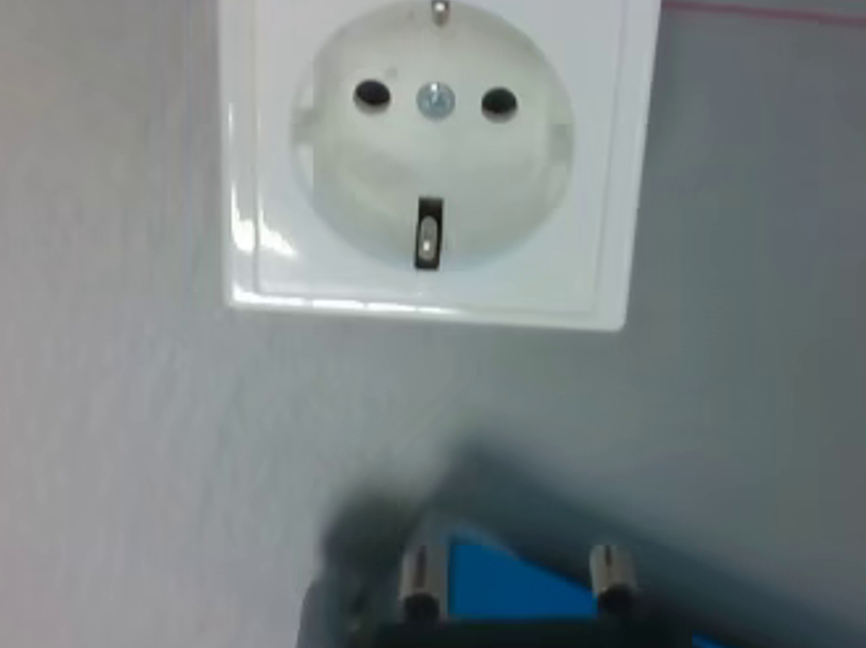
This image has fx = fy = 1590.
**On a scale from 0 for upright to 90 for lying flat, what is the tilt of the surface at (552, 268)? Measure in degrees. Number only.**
89

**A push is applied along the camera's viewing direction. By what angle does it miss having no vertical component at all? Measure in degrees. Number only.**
66

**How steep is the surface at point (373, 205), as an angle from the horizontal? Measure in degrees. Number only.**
66

